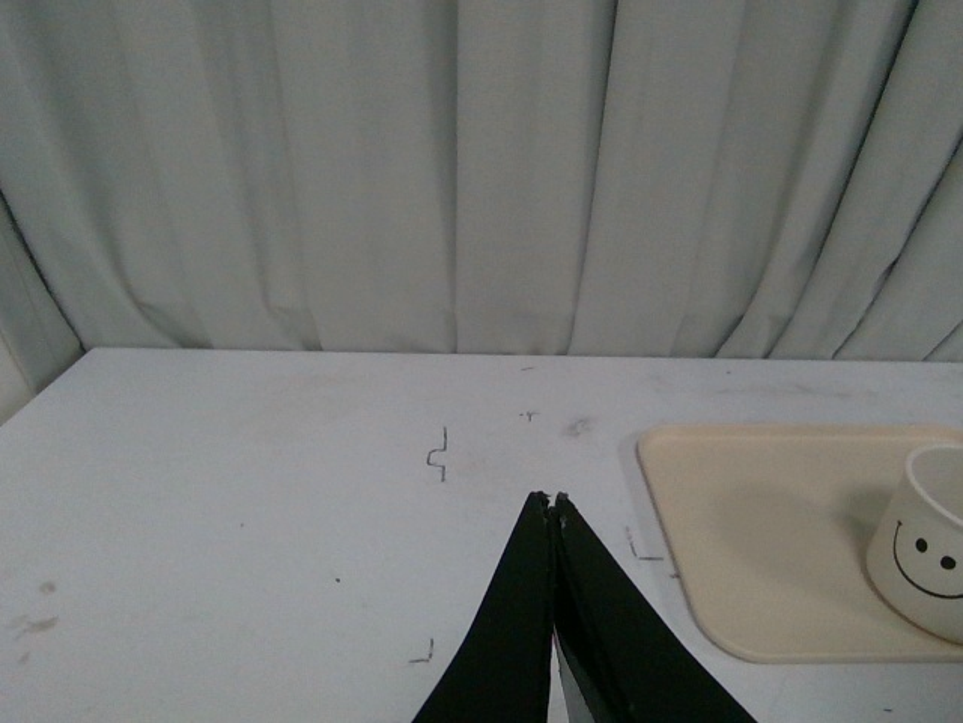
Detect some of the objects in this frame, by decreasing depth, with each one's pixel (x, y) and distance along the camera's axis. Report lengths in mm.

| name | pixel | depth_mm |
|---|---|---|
| gray curtain | [729, 178] | 528 |
| beige tray | [768, 529] | 441 |
| white smiley face mug | [915, 550] | 357 |

